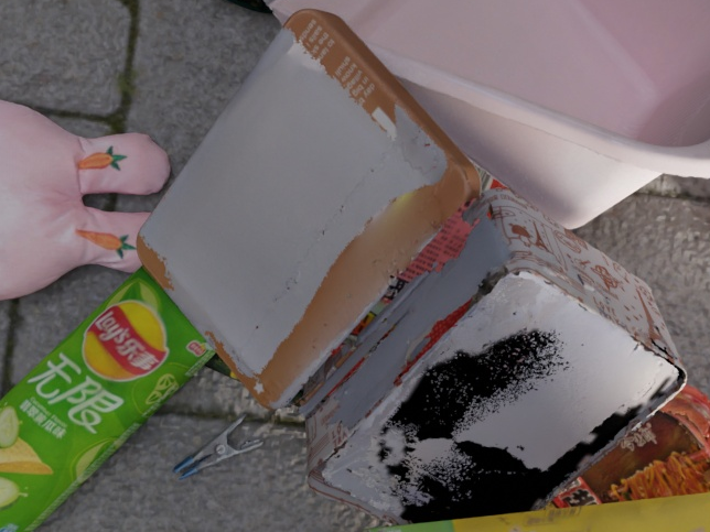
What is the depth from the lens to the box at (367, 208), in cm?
53.2
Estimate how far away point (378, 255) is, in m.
0.598
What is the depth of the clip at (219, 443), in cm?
63.6
